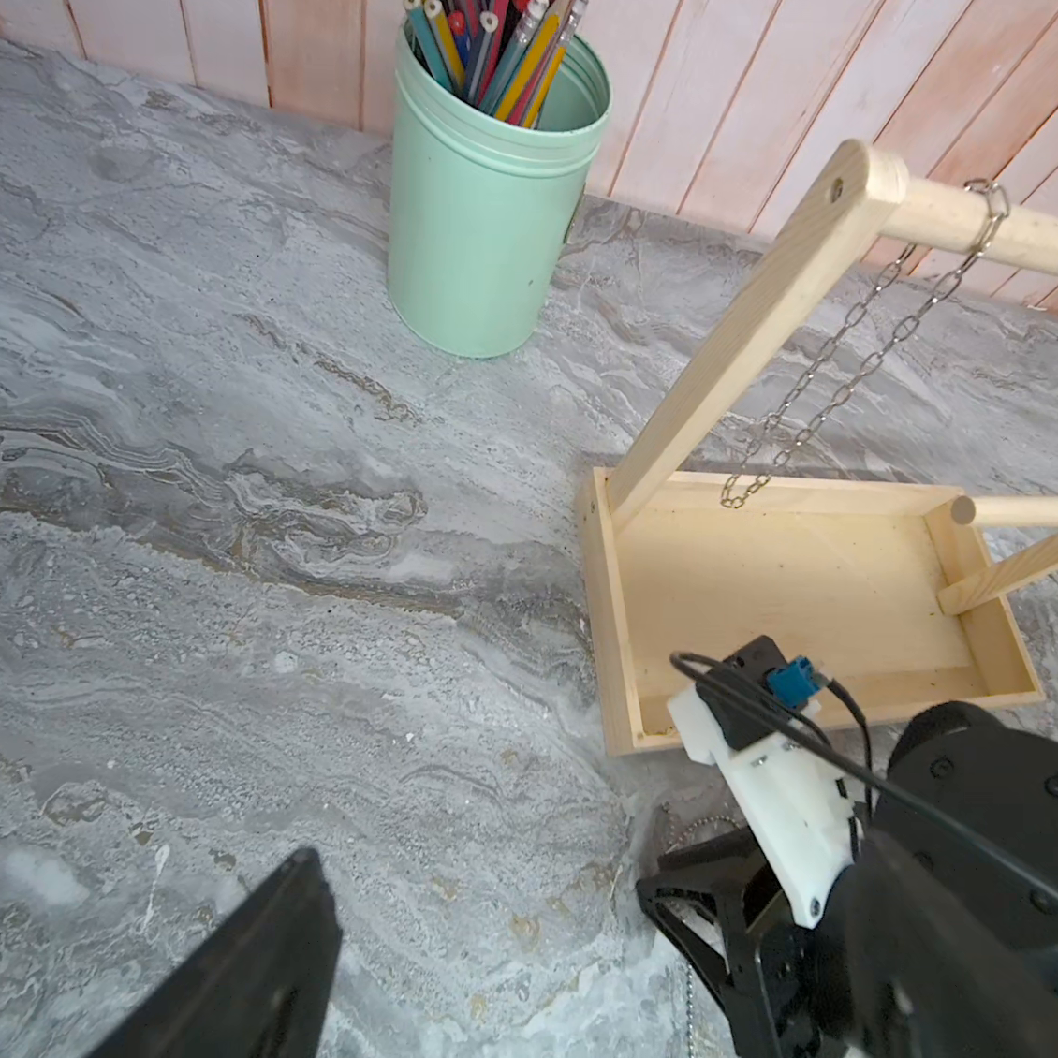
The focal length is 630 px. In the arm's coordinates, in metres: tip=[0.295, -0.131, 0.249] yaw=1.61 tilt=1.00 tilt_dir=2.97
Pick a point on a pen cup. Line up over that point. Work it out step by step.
Pen cup: pixel (489, 182)
Where the gripper would land: (424, 873)
Gap right in the picture: about -0.017 m, after correcting for the viewing angle (in raw pixels, the point is right of the landing spot)
Gap up in the picture: about 0.281 m
Picture right, in the arm's axes = (cos(yaw), sin(yaw)) = (cos(1.61), sin(1.61)) = (-0.039, 0.999)
Picture up, in the arm's axes = (-sin(yaw), cos(yaw)) = (-0.999, -0.039)
Move = gap right * picture right + gap up * picture up = -0.017 * (-0.039, 0.999) + 0.281 * (-0.999, -0.039) = (-0.280, -0.028) m
New position = tip + move = (0.295, -0.131) + (-0.280, -0.028) = (0.015, -0.159) m
Length of the move = sqrt((-0.280)^2 + (-0.028)^2) = 0.281 m
Already lined up (within 0.02 m)? 0.281 >= 0.02, so no
